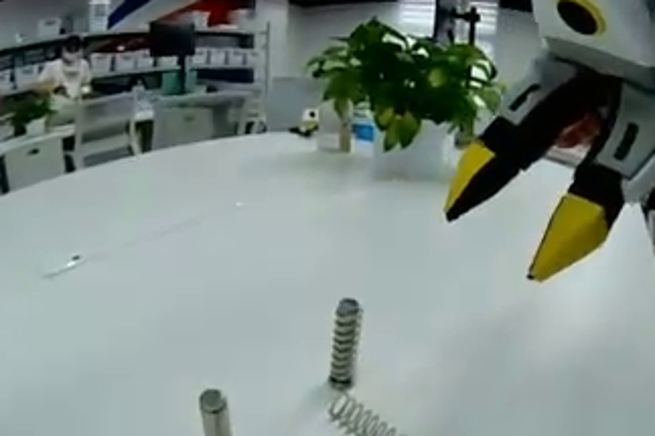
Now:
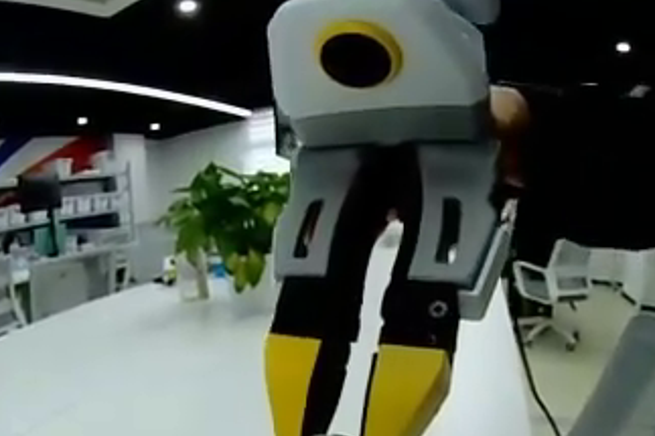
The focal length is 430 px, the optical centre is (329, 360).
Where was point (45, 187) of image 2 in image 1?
[179, 35]
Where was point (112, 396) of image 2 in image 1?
[238, 222]
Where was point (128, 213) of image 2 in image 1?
[264, 71]
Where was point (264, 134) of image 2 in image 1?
[419, 19]
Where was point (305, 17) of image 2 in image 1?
moved
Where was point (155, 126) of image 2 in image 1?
out of view
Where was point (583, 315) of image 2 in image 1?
out of view
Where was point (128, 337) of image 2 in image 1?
[259, 173]
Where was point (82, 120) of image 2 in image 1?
out of view
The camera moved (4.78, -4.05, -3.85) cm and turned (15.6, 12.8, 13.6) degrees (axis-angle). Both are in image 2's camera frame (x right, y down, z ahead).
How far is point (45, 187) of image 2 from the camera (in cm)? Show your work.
In image 1: (179, 35)
Lens distortion: too large to triangulate
Depth ≈ 316.8 cm
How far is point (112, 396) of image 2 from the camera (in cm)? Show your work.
In image 1: (238, 222)
Lens distortion: too large to triangulate
Depth ≈ 54.3 cm
